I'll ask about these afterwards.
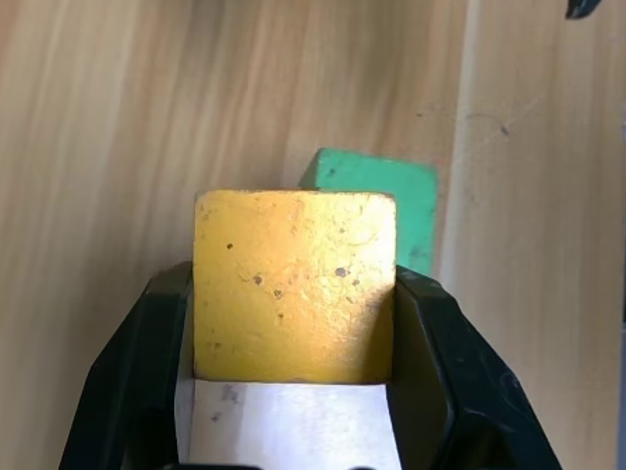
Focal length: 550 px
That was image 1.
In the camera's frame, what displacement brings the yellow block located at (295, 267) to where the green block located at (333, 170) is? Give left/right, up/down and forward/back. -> right by 2 centimeters, up by 3 centimeters, forward by 7 centimeters
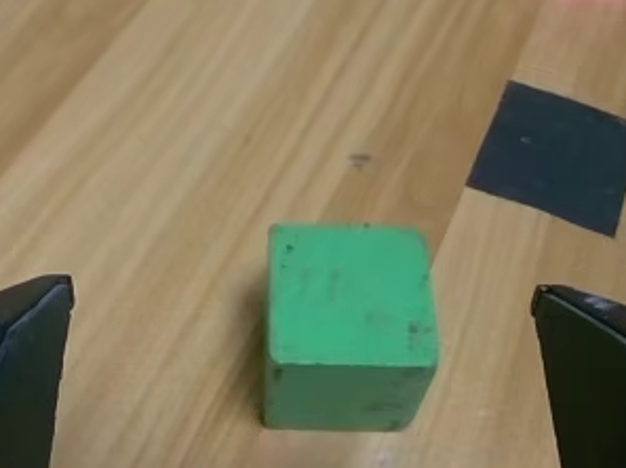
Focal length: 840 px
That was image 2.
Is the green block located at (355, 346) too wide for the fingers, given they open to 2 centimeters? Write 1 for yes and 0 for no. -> 1
